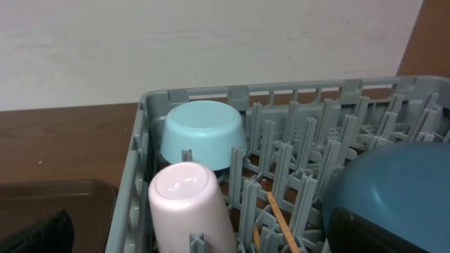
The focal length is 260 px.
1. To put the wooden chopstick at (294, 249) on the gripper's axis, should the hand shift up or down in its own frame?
down
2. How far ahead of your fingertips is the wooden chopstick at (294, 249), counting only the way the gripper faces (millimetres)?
approx. 111 mm
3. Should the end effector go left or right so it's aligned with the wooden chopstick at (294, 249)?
right
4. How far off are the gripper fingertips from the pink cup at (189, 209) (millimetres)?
approx. 99 mm
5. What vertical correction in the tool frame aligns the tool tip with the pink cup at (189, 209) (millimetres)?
58 mm down
